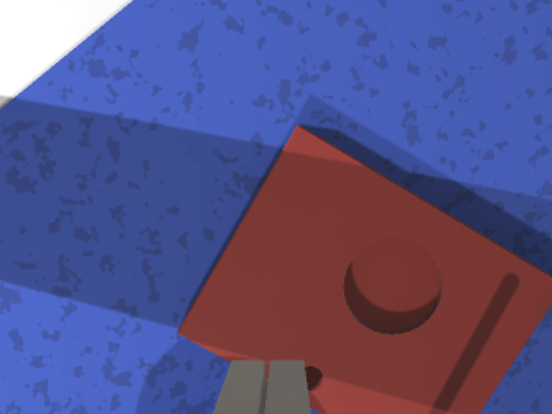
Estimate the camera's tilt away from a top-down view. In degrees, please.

7°

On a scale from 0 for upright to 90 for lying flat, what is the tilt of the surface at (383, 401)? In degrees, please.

90°

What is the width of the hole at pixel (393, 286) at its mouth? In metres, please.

0.036 m

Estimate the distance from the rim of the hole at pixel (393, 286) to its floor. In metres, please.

0.006 m

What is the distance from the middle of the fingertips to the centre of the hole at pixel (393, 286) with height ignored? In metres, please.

0.040 m

